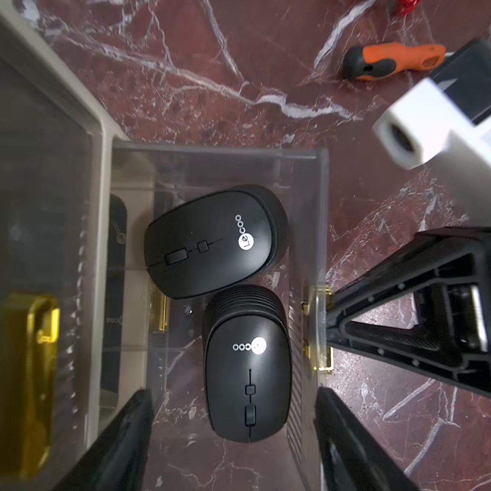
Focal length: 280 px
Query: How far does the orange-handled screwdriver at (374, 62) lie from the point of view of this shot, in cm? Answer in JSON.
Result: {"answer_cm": 27.1}
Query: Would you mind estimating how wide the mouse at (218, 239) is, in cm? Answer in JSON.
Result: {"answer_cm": 5.5}
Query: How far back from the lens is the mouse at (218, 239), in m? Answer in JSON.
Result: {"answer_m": 0.172}
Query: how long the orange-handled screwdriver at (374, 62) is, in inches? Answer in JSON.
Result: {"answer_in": 4.2}
